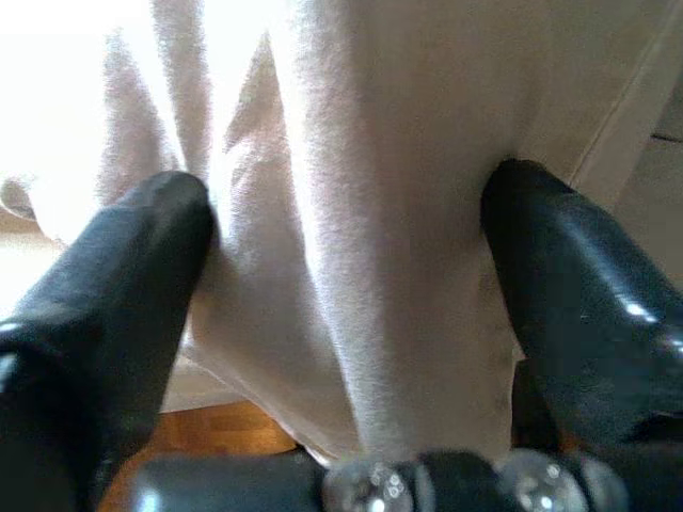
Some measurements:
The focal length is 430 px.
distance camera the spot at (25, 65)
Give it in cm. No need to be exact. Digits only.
10
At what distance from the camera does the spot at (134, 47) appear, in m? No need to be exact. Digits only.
0.08
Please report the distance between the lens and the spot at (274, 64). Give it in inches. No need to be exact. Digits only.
3
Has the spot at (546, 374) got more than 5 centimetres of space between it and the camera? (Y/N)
Y
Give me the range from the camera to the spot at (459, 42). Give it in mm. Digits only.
71
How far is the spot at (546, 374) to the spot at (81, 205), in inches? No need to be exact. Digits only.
4
